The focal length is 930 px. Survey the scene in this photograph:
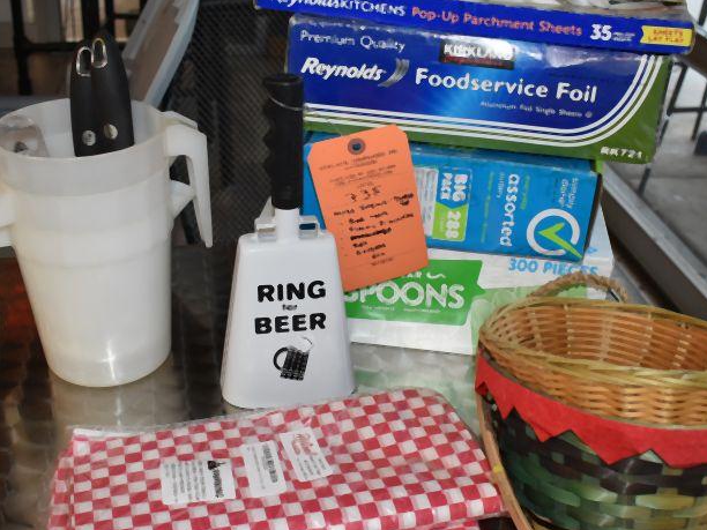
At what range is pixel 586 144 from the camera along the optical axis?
3.09 ft

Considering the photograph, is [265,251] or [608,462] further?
[265,251]

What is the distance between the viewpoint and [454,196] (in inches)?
37.8

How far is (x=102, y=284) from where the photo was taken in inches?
34.5

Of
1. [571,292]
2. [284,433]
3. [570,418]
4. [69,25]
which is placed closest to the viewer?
[570,418]

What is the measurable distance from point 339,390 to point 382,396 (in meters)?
0.06

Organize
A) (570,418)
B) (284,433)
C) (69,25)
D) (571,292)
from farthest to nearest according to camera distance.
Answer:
(69,25), (571,292), (284,433), (570,418)

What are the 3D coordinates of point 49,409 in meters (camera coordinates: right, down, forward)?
(-0.30, 0.14, 0.92)

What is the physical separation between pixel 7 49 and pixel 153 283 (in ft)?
12.7

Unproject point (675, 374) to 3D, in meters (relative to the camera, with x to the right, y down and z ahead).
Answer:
(0.23, 0.08, 0.65)

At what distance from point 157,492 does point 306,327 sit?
22cm

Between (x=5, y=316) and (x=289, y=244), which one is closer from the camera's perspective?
(x=289, y=244)

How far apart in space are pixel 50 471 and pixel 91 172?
0.27 metres

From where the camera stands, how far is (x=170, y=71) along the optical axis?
49.5 inches

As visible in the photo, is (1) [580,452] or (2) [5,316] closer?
(1) [580,452]

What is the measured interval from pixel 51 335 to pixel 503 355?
473 mm

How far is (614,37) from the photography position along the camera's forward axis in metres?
0.89

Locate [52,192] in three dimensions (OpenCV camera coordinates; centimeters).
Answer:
(-26, -6, 82)

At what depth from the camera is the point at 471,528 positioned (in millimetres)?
756

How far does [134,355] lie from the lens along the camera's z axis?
0.95 meters

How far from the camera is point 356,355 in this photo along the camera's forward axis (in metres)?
1.02

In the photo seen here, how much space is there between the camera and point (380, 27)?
92 centimetres

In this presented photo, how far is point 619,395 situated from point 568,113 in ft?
1.17
